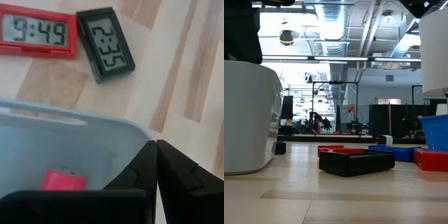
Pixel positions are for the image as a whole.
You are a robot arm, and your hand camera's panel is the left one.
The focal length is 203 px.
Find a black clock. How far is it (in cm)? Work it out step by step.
Pixel: (105, 53)
Endpoints: (84, 49), (123, 34)
Apparent size = √((123 - 84)² + (49 - 34)²) = 42 px
True size ≈ 3.9 cm
Depth = focal length × true size / apparent size = 203 × 3.9 / 42 = 18.8 cm
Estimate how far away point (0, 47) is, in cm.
15.0
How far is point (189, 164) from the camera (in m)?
0.075
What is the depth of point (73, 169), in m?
0.170
